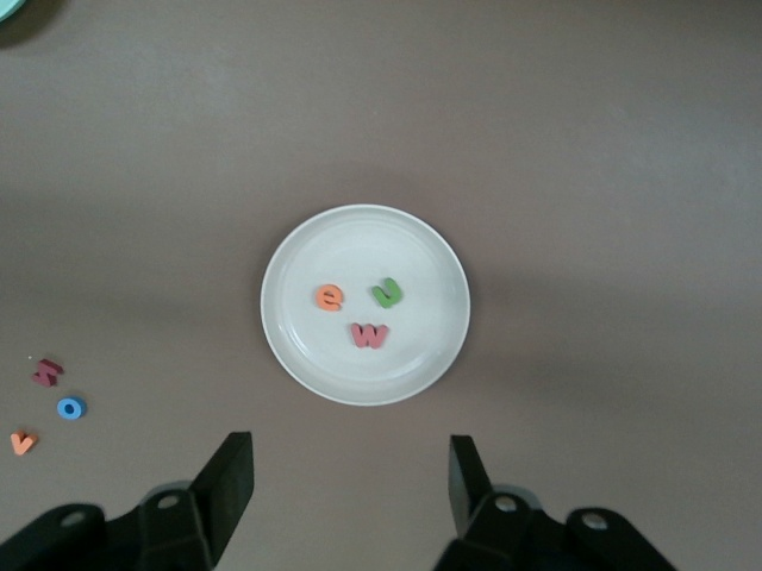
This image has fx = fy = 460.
Question: Point the gripper at the plate near (357, 250): going by the camera picture, up or down?
Answer: Up.

Question: How far ahead of your fingertips is the plate near (357, 250), counting only the way the gripper faces?
Answer: 11.4 inches.

